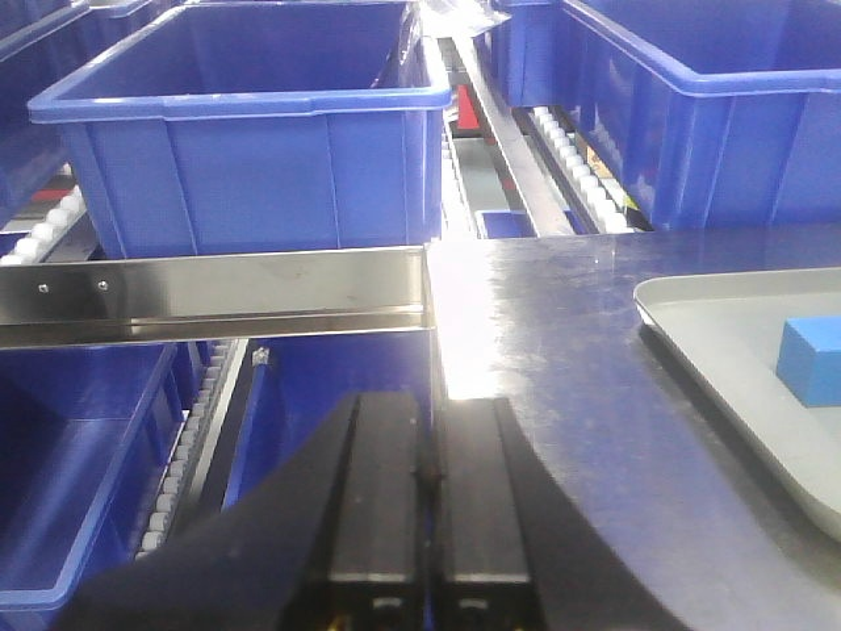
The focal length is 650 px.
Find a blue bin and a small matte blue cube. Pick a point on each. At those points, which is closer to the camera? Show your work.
Blue bin: pixel (250, 138), depth ≈ 55.9 cm
Small matte blue cube: pixel (810, 349), depth ≈ 34.2 cm
Depths: 34.2 < 55.9
Closer: small matte blue cube
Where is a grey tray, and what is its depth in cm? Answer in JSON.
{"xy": [719, 321], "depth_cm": 43.9}
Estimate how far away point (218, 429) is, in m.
1.26
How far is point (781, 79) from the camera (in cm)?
54.0
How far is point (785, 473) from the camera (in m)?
0.29
